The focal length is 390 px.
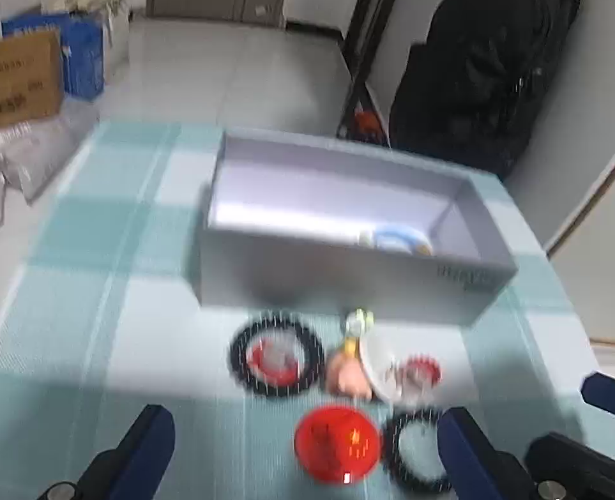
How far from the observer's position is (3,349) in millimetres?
167

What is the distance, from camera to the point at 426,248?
301 millimetres

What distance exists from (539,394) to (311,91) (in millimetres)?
1539

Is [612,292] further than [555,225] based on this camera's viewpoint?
Yes

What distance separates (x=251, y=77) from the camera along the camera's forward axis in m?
1.55

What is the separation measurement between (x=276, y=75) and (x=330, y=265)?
161.6cm

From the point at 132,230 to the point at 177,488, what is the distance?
172 mm

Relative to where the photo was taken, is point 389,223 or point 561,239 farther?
point 561,239

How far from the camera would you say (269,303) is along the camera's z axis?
0.22m

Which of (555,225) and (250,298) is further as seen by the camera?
(555,225)

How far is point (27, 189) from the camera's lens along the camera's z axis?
0.78 metres

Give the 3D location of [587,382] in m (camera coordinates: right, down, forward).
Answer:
(0.159, 0.068, 0.172)

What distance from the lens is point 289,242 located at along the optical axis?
0.19 meters

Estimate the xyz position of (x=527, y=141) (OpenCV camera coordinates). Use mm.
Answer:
(347, -186, 543)

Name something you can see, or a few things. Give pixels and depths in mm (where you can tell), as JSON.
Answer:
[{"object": "red disc", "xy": [336, 445], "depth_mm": 174}, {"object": "grey open box", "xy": [348, 259], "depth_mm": 201}, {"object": "light blue bangle", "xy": [398, 241]}, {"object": "black spiky ring", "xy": [275, 354]}, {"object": "black backpack", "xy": [482, 57], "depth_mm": 468}]

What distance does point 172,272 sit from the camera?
0.773 feet

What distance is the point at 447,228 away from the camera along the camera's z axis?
299 mm

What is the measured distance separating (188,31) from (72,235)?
2.16m
